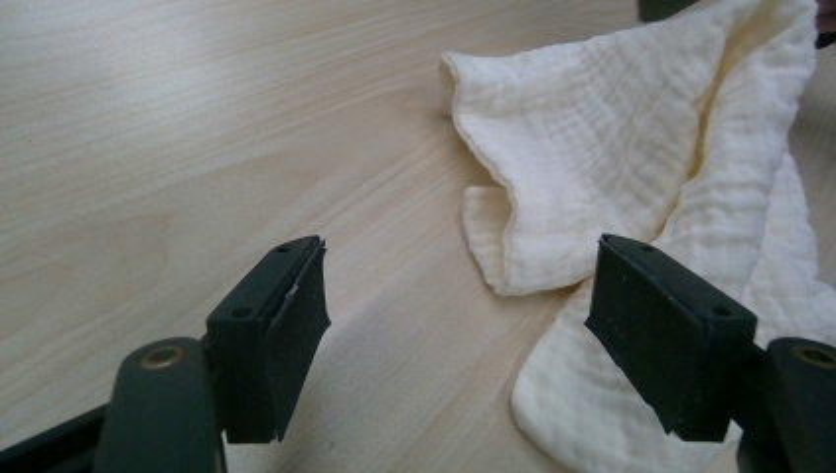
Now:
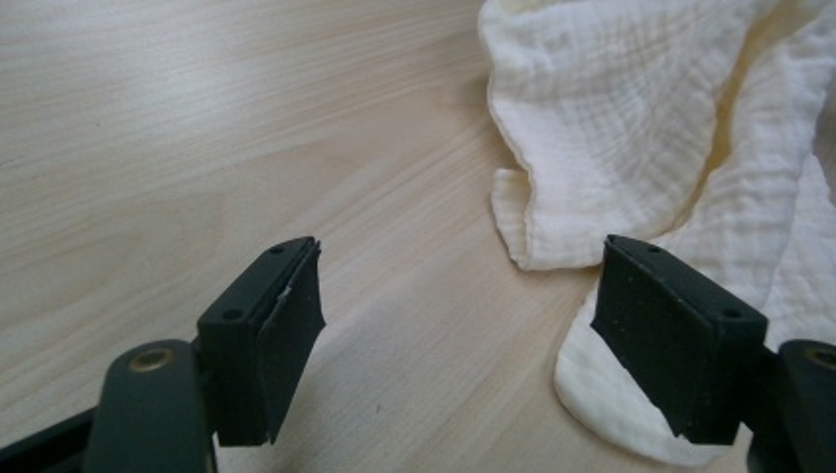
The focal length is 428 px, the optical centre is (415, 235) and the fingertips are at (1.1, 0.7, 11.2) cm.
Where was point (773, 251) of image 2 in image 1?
[743, 266]
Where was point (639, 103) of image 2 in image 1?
[608, 111]
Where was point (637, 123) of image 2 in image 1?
[612, 133]
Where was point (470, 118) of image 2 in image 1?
[436, 125]
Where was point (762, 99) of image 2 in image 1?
[734, 108]
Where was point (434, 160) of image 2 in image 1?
[397, 172]
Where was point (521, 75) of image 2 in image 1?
[488, 89]
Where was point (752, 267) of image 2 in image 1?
[720, 282]
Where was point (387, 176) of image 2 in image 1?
[347, 190]
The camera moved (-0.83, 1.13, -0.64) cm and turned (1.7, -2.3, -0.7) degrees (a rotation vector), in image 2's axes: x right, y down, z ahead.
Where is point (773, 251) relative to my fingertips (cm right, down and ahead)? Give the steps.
Match in image 1: (743, 266)
Lens distortion: small
Corrected for the turn = (743, 266) rotated by (-1.7, 2.3, 0.7) degrees = (772, 284)
Shift in y = 284 - 251 = 33 px
Pixels from centre = 284 - 235 = 49 px
Depth = (focal length * move down - pixels from centre * move ahead) / shift = (428 * 1.13 - 49 * (-0.64)) / 33 = (483.64 - (-31.36)) / 33 = 515 / 33 = 15.6 cm
Right of the camera ≈ 13.2 cm
Down from the camera ≈ 0.6 cm
Offset = (right, down, depth) - fingertips = (13.2, 0.6, 15.6) - (1.1, 0.7, 11.2) = (12.1, -0.1, 4.4) cm
Would the fingertips close on that exact spot? no
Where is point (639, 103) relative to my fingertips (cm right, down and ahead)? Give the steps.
Match in image 1: (608, 111)
Lens distortion: small
Corrected for the turn = (608, 111) rotated by (-1.7, 2.3, 0.7) degrees = (629, 125)
Shift in y = 125 - 103 = 22 px
Pixels from centre = 125 - 235 = -110 px
Depth = (focal length * move down - pixels from centre * move ahead) / shift = (428 * 1.13 - (-110) * (-0.64)) / 22 = (483.64 - 70.4) / 22 = 413.24 / 22 = 18.8 cm
Right of the camera = (x - centre x) * depth / focal length = (639 - 415) * 18.8 / 428 = 9.8 cm
Down from the camera = (y - centre y) * depth / focal length = (103 - 235) * 18.8 / 428 = -5.8 cm
Offset = (right, down, depth) - fingertips = (9.8, -5.8, 18.8) - (1.1, 0.7, 11.2) = (8.7, -6.5, 7.6) cm
Would the fingertips close on that exact spot? no
